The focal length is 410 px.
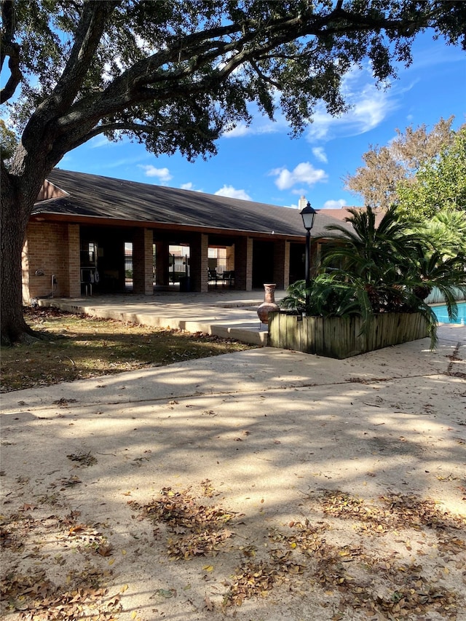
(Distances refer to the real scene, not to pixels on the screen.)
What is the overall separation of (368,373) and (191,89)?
6.15 metres

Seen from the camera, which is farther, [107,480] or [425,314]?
[425,314]

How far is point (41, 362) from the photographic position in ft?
18.8

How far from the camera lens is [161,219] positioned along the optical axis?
13.9m

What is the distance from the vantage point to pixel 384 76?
28.9 ft

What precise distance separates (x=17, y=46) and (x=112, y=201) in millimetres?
7702

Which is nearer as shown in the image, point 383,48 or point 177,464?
point 177,464

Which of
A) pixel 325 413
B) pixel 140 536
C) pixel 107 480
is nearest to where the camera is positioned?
pixel 140 536

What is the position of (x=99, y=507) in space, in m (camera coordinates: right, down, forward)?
(-0.80, 1.18, 2.43)

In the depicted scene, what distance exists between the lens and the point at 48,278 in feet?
42.9

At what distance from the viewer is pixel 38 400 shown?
4.32m

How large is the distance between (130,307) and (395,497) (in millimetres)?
9682

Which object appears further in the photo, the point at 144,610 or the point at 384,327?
the point at 384,327

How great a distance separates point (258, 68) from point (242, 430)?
8.94 metres

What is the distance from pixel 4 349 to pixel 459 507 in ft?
20.9

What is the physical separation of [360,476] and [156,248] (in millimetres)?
18865

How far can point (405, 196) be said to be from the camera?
20.0 metres

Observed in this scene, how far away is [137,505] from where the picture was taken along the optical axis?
8.05 feet

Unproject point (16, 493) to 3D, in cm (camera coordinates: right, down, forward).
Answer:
(-136, 115, 255)

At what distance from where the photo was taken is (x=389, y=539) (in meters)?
2.19

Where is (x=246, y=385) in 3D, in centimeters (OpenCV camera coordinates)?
(17, 94, 507)

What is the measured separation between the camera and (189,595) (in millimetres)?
1781

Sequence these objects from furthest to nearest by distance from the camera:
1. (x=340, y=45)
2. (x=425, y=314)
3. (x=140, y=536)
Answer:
(x=340, y=45) → (x=425, y=314) → (x=140, y=536)
